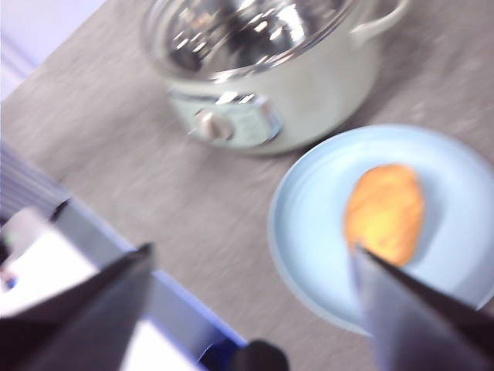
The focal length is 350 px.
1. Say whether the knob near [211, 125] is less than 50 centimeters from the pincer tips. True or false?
true
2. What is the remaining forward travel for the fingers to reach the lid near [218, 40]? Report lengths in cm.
around 37.0 centimeters
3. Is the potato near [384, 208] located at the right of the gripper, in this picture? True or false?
true
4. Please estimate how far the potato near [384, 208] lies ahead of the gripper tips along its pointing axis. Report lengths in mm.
around 132 millimeters
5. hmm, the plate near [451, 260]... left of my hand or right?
right
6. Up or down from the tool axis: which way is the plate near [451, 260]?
down
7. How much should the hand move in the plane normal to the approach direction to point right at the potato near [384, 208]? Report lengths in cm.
10.3 centimeters to the right and 4.4 centimeters down
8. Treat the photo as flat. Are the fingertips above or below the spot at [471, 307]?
above
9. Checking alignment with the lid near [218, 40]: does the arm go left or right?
left
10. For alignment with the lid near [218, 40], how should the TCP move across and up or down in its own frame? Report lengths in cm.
4.3 centimeters to the left and 8.2 centimeters up
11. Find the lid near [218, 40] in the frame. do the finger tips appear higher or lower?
lower
